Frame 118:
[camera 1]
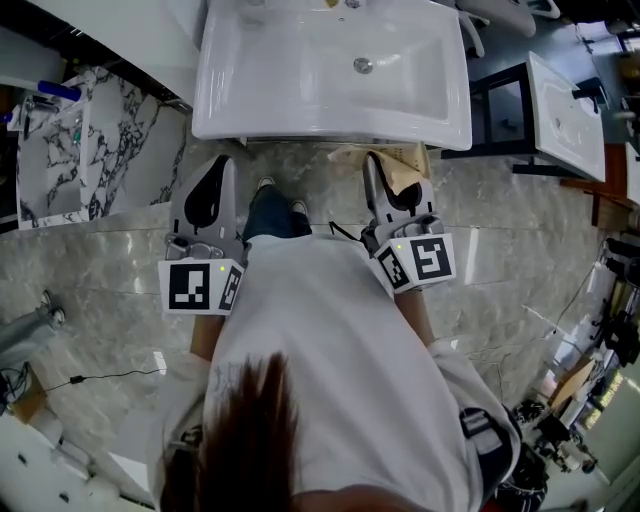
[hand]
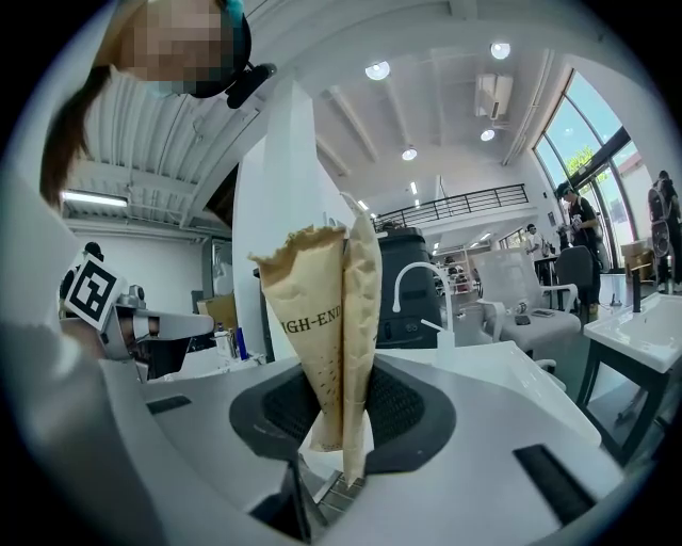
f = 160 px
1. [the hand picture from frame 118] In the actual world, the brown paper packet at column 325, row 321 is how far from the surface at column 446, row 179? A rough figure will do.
21ft
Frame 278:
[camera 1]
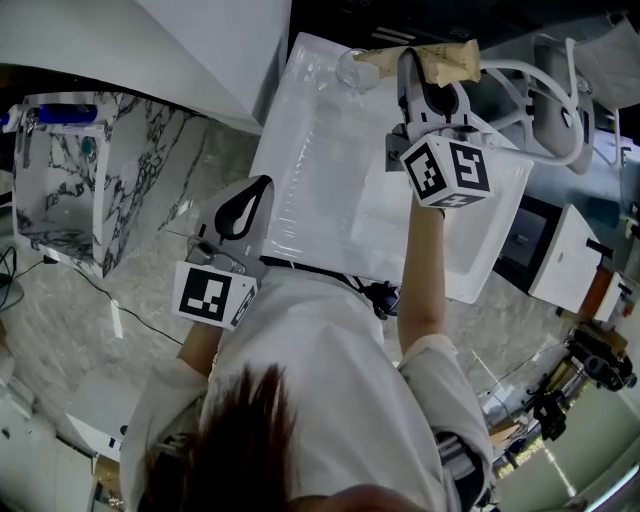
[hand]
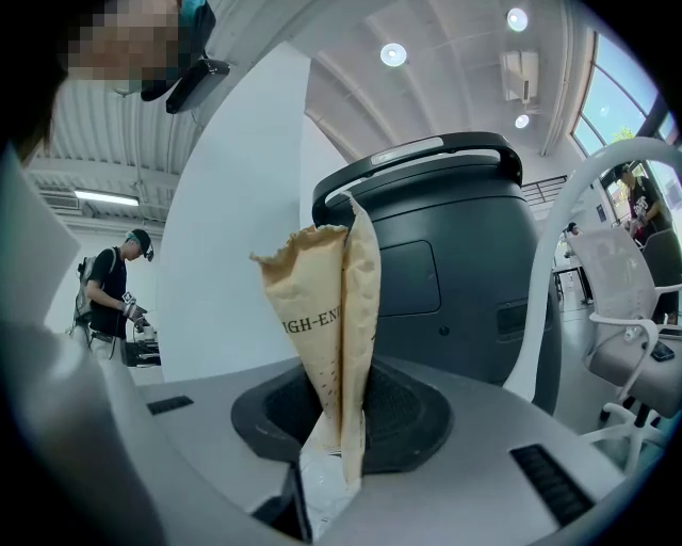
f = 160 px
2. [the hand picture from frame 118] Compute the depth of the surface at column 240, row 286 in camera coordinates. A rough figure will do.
4ft
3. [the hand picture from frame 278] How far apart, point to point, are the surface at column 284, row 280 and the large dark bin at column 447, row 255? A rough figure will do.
1ft
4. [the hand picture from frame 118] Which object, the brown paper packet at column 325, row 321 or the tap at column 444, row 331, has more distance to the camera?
the tap
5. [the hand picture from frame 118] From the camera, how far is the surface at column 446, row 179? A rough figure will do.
14ft
